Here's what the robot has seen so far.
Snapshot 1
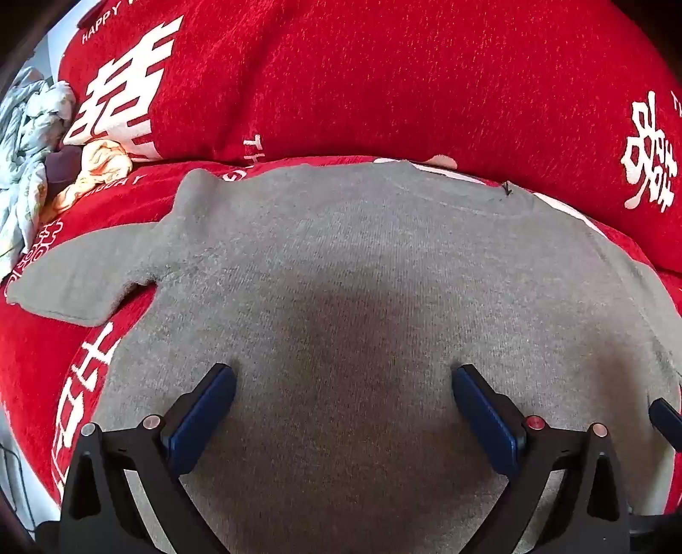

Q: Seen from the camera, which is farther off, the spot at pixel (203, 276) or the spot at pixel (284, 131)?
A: The spot at pixel (284, 131)
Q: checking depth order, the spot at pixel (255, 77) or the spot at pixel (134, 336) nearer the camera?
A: The spot at pixel (134, 336)
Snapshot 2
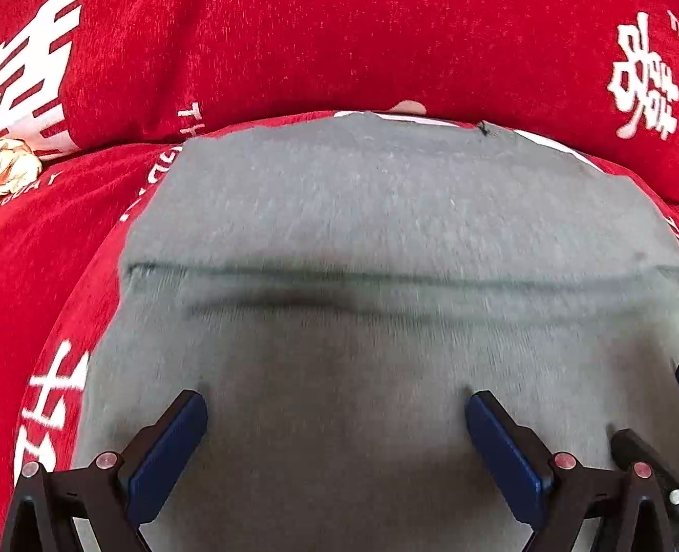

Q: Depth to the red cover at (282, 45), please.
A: 254mm
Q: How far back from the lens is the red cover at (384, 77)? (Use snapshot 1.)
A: 210mm
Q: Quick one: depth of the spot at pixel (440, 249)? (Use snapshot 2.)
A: 145mm
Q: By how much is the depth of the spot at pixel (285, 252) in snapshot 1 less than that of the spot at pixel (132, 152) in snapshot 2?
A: 160mm
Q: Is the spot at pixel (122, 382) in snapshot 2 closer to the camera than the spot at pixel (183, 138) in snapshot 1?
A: Yes
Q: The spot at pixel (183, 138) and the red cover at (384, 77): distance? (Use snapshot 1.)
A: 299mm
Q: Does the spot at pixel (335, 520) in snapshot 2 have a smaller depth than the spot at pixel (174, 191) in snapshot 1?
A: Yes
